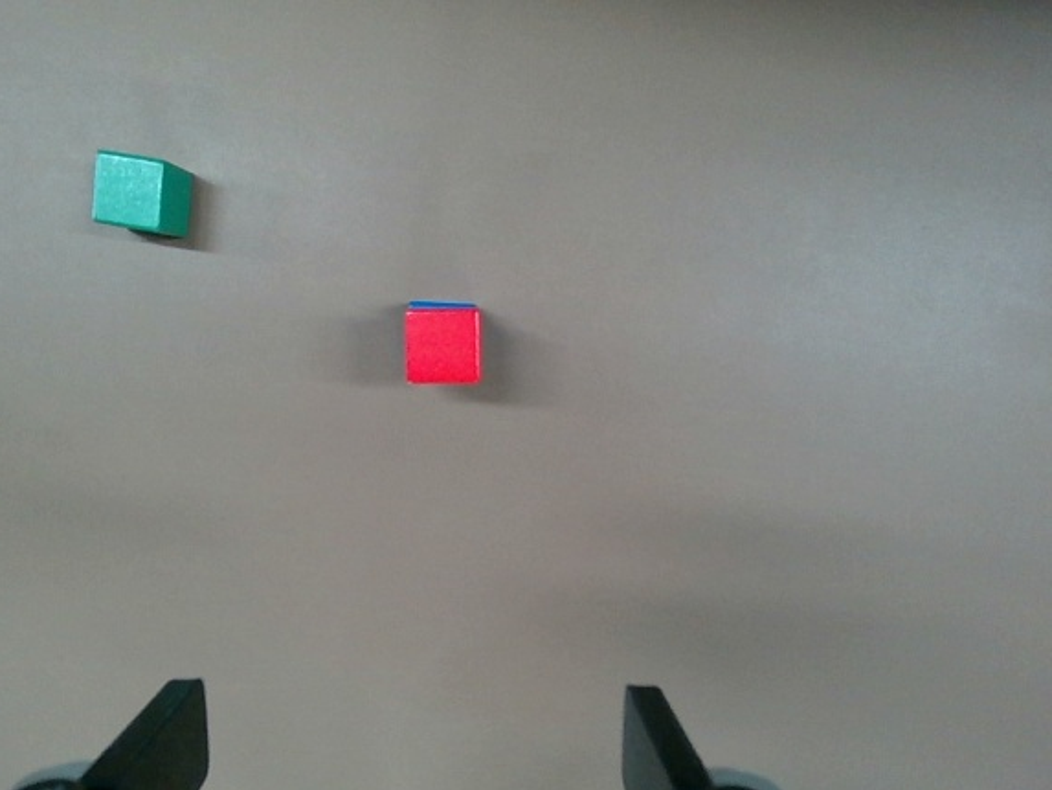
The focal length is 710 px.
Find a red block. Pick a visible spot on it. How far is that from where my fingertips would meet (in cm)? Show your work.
Where the fingertips would meet: pixel (422, 702), depth ≈ 16.4 cm
Red block: pixel (441, 344), depth ≈ 47.0 cm
Ahead = object depth - fingertip depth = 47.0 - 16.4 = 30.6 cm
Right of the fingertips ≈ -0.7 cm
Down from the fingertips ≈ -12.5 cm
Total distance = √(ahead² + right² + down²) = √(30.6² + (-0.7)² + (-12.5)²) = 33.1 cm
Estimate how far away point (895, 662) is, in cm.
61.5
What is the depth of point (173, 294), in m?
0.56
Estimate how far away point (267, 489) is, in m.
0.59
